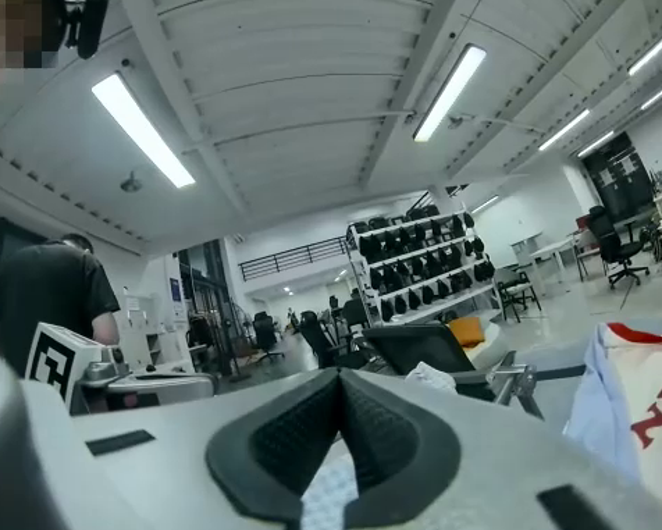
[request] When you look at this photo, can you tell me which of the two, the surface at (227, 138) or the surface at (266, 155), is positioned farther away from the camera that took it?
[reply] I'd go with the surface at (266, 155).
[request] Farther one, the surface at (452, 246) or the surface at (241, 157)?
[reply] The surface at (452, 246), it's more distant.
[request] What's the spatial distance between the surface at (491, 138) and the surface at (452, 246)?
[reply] Roughly 1.94 metres.
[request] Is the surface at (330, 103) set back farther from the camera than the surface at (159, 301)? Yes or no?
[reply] No
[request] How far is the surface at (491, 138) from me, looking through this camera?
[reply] Somewhere near 2.53 metres.
